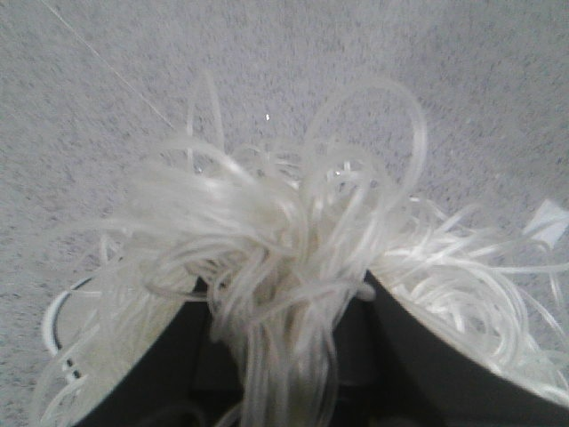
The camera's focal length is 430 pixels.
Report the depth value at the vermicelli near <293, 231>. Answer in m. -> 0.111 m
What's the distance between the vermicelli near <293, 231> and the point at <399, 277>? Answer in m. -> 0.041 m
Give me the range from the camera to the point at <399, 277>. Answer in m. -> 0.131 m
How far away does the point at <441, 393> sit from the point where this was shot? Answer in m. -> 0.064 m
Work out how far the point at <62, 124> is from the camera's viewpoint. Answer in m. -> 0.324 m
